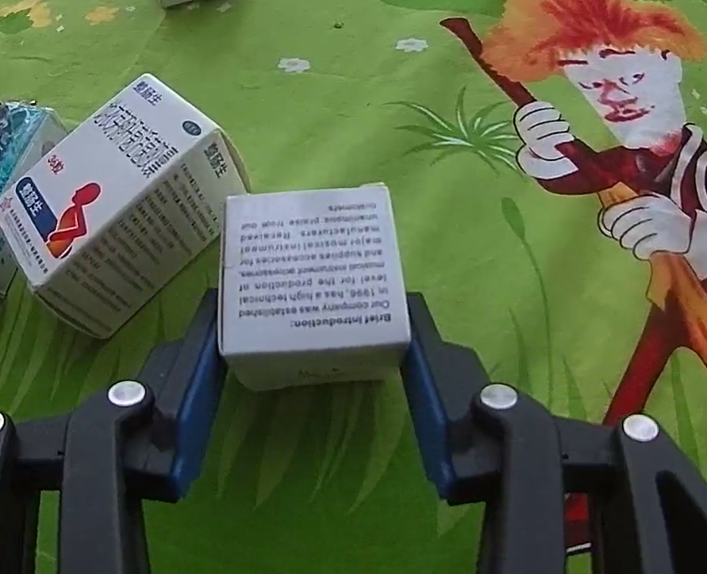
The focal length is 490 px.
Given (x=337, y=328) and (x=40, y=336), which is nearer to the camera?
(x=337, y=328)

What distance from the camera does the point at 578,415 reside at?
0.13m

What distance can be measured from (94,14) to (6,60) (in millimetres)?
57

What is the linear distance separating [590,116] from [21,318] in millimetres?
229

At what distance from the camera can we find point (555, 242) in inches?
6.01

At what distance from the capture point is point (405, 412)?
13.5 centimetres

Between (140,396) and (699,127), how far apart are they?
0.752 feet

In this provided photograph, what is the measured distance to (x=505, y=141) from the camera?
169 millimetres

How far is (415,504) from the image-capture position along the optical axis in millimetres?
125

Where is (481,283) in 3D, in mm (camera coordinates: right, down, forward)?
(40, 0, 149)

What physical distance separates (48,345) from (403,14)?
7.88 inches

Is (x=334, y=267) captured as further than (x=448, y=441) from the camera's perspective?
Yes

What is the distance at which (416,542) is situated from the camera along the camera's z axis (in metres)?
0.12

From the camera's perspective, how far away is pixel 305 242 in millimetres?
110

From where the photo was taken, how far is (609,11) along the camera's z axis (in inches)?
7.73

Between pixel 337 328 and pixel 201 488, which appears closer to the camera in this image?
pixel 337 328

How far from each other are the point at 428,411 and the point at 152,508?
89mm

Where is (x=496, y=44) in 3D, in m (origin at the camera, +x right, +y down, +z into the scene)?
(0.065, -0.103, 0.188)

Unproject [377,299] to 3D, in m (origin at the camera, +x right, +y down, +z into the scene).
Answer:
(0.005, 0.003, 0.106)

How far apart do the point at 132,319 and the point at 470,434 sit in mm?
109

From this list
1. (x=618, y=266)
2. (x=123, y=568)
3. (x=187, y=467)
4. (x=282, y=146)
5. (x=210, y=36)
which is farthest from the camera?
(x=210, y=36)

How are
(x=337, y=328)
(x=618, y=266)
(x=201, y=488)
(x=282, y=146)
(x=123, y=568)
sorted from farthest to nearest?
(x=282, y=146) → (x=618, y=266) → (x=201, y=488) → (x=337, y=328) → (x=123, y=568)

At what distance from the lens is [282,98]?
178 millimetres
